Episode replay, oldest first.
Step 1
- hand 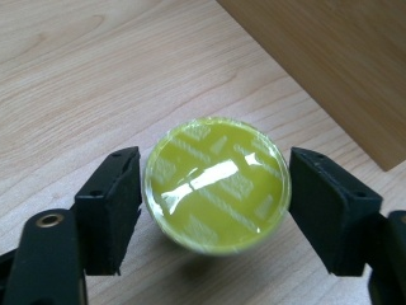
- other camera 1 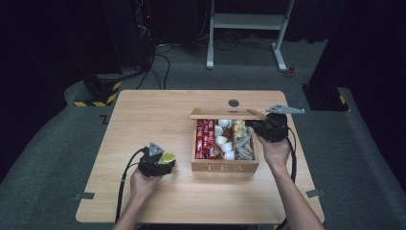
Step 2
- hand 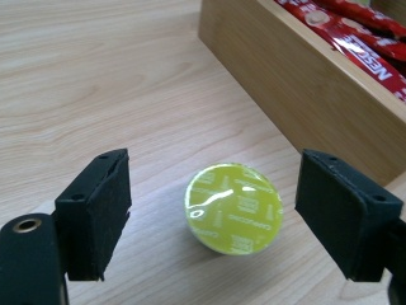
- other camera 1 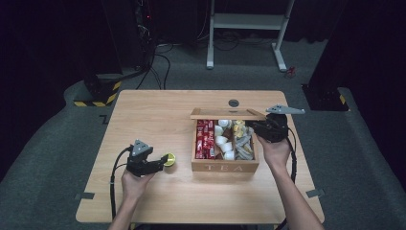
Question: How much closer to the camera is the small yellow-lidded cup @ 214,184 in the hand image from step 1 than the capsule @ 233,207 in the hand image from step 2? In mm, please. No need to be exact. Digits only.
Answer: 60

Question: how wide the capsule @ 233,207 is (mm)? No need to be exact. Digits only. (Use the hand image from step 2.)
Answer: 52

